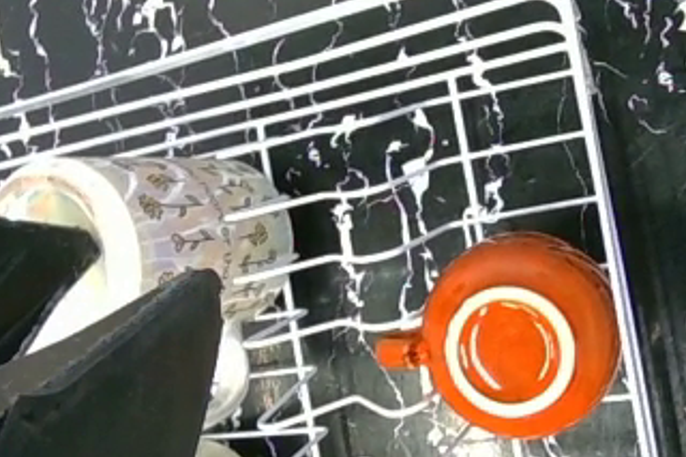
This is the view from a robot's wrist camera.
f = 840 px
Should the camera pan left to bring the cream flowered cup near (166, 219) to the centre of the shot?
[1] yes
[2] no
1
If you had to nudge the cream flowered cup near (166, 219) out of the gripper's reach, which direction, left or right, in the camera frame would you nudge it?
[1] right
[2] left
2
